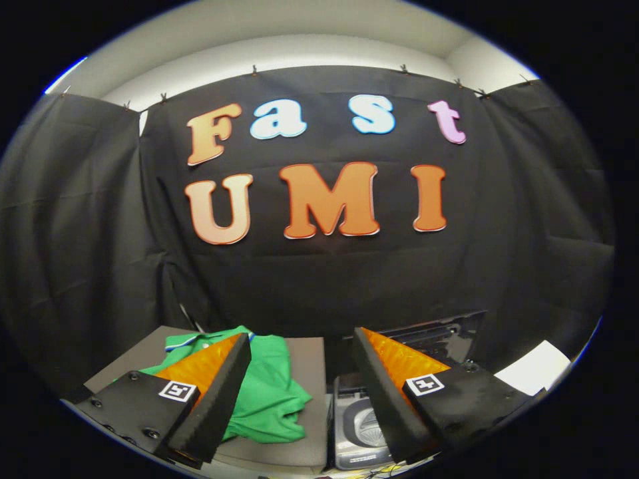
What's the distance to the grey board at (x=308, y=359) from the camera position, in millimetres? 317 millimetres.
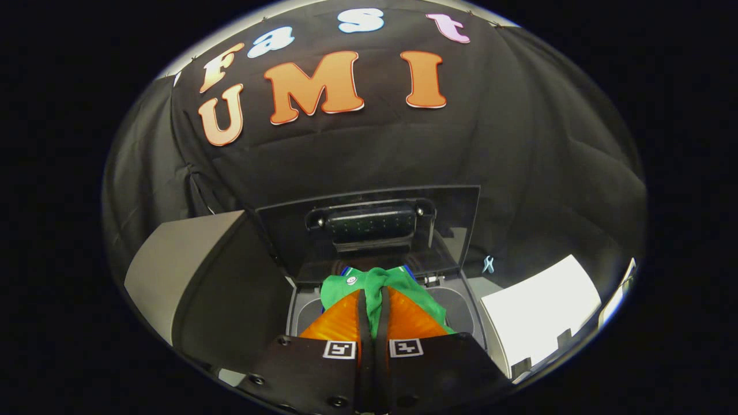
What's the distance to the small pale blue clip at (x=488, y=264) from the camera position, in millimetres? 1016 millimetres.
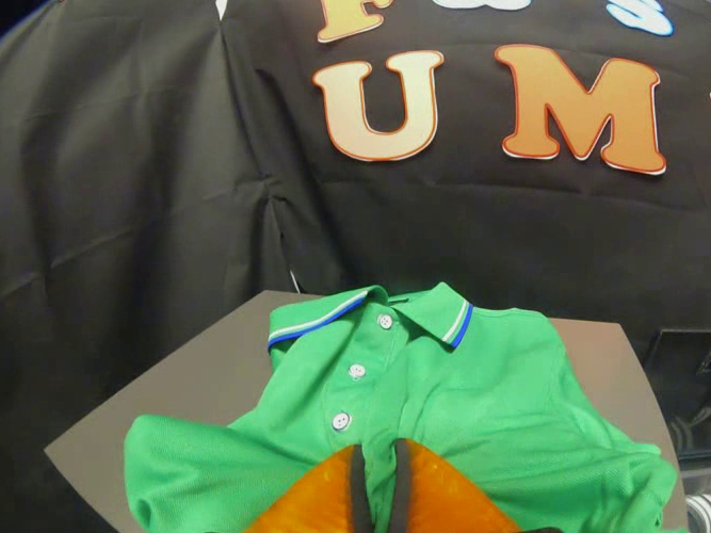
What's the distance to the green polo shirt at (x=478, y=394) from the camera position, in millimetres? 167 millimetres.
